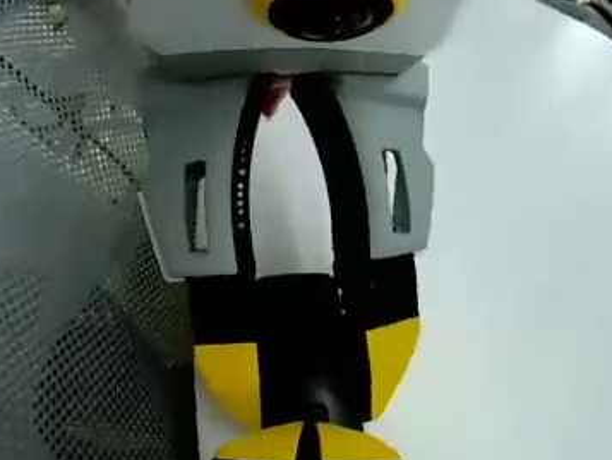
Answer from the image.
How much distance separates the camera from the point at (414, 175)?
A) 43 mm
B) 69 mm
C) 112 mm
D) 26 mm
C)
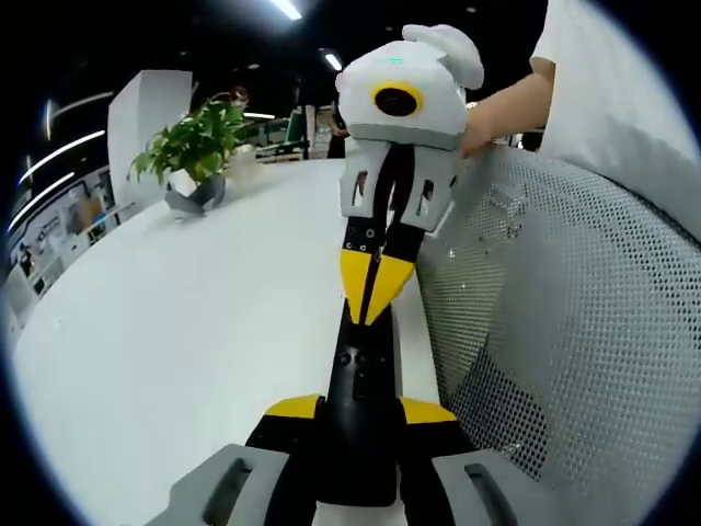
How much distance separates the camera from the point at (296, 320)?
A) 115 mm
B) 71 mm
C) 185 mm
C)
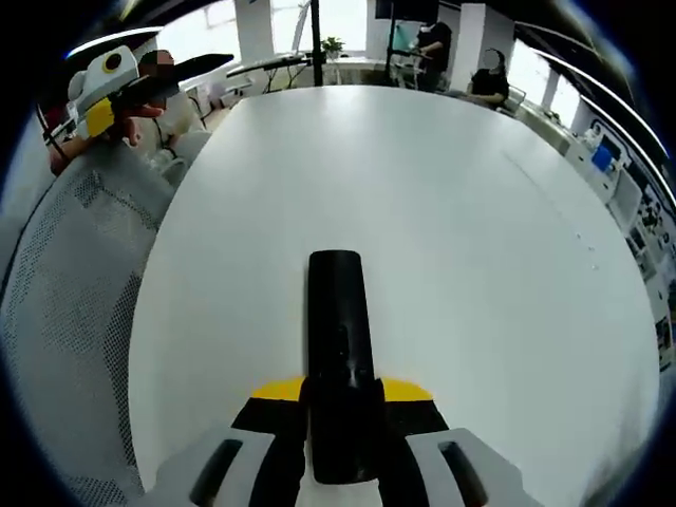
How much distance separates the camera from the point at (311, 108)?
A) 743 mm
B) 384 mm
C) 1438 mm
B)
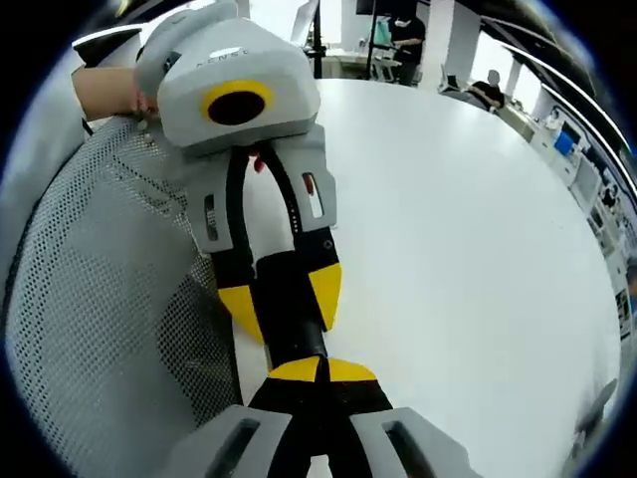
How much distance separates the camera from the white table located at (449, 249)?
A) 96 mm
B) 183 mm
B)
